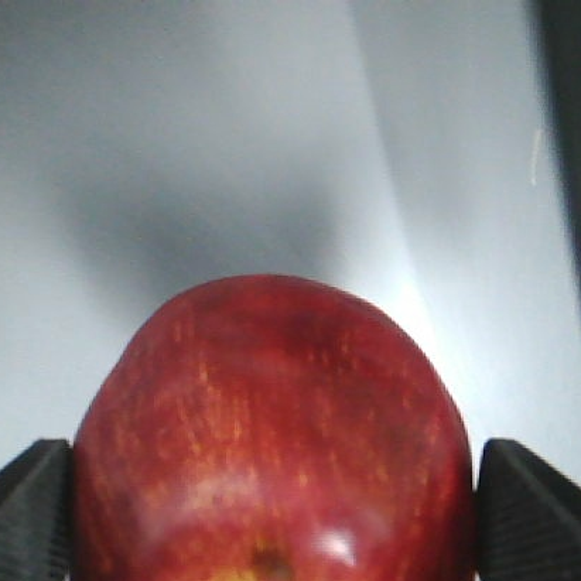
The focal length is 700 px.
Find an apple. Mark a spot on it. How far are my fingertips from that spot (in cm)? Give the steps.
Where the fingertips would meet: at (285, 494), depth: about 12.0 cm
Apple: at (274, 512), depth: about 9.5 cm
Forward = object depth - fingertip depth = 9.5 - 12.0 = -2.5 cm
Right of the fingertips: about -0.1 cm
Down from the fingertips: about -0.4 cm
Total distance = sqrt(forward^2 + right^2 + down^2) = sqrt((-2.5)^2 + (-0.1)^2 + (-0.4)^2) = 2.5 cm
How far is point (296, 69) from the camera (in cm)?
21.8
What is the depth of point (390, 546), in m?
0.097
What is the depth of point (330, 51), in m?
0.218
